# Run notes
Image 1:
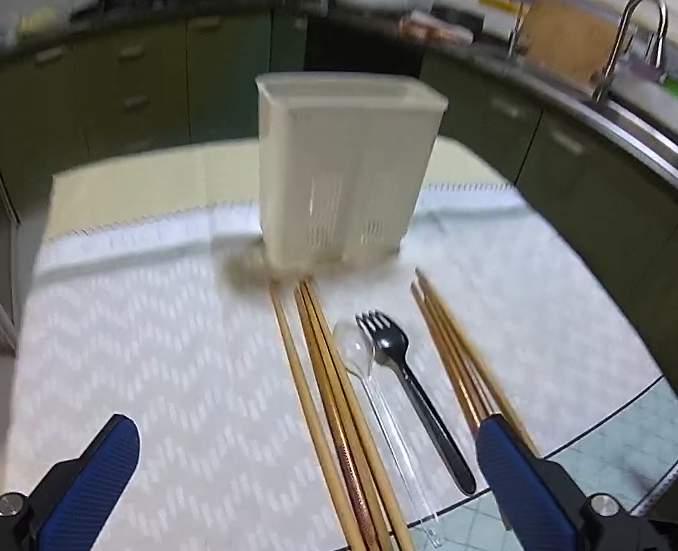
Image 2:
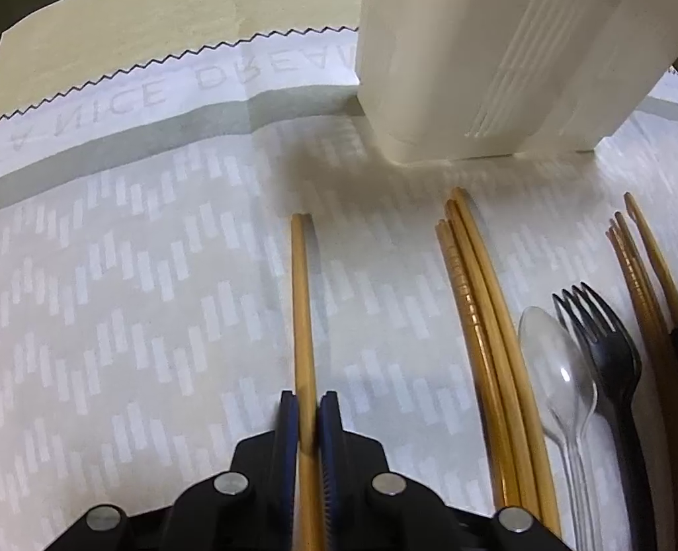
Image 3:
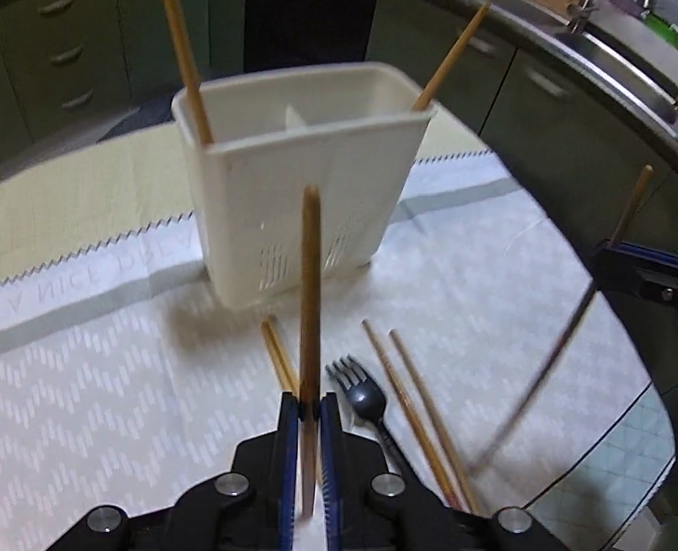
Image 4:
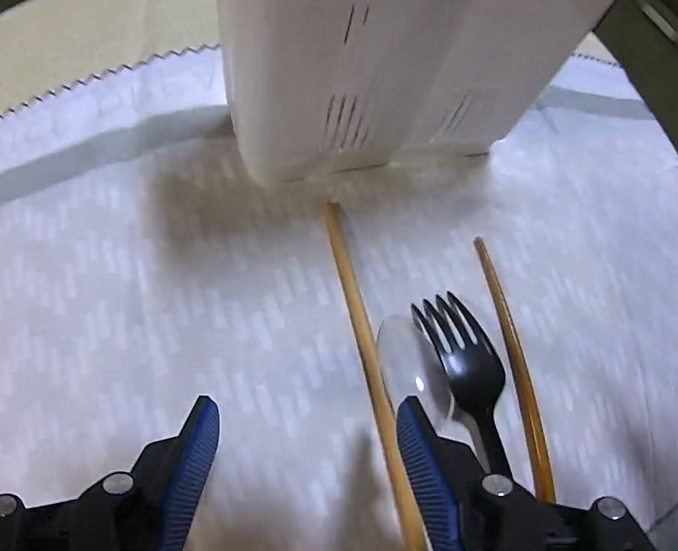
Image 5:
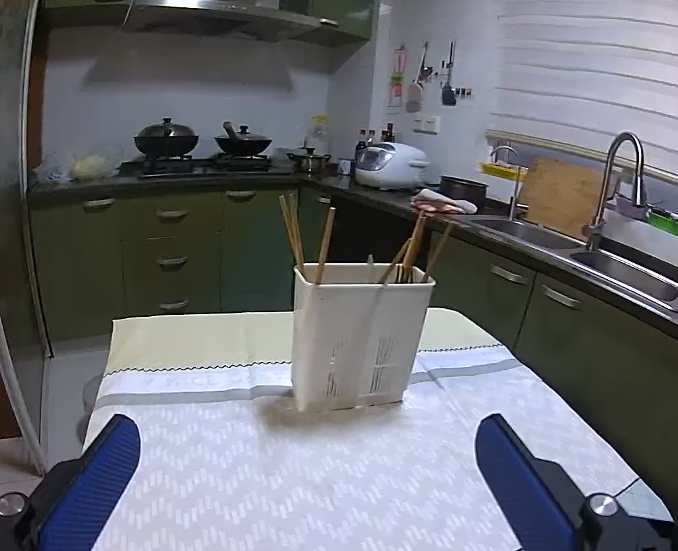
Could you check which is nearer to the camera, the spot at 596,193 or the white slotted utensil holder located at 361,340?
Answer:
the white slotted utensil holder located at 361,340
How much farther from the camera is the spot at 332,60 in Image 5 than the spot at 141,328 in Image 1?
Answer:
81.4 in
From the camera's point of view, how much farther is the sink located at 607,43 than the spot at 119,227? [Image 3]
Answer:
21.9 in
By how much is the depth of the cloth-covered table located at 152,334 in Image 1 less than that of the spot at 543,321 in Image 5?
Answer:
26.7 in
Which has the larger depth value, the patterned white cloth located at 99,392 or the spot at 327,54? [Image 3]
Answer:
the spot at 327,54
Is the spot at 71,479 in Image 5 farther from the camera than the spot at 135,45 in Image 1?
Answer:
no
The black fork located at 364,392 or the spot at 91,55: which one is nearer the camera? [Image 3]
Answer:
the black fork located at 364,392
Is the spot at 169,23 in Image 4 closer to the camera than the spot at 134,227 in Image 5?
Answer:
yes
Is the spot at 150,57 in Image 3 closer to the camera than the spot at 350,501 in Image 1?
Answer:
no
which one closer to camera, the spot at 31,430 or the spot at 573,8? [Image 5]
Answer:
the spot at 31,430
